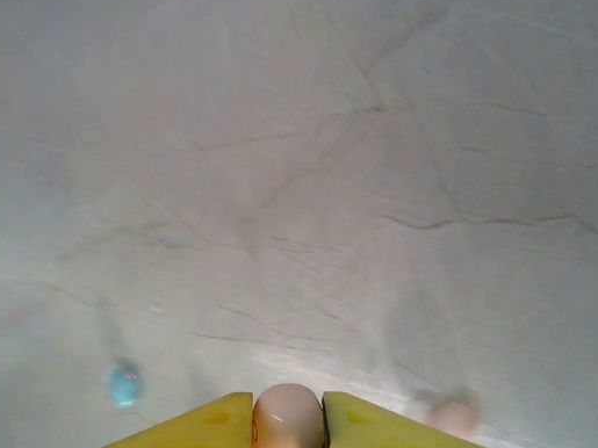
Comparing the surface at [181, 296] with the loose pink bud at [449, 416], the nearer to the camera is the loose pink bud at [449, 416].
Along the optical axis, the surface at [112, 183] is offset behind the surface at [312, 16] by 2.5 inches.
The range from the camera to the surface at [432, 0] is 7.2 inches.
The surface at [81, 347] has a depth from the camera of 11.3 inches.
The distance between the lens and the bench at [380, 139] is 7.6 inches.
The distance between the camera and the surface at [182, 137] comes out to 9.6 inches.
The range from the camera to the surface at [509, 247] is 6.7 inches.
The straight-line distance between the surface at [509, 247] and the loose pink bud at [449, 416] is 2.8 inches.
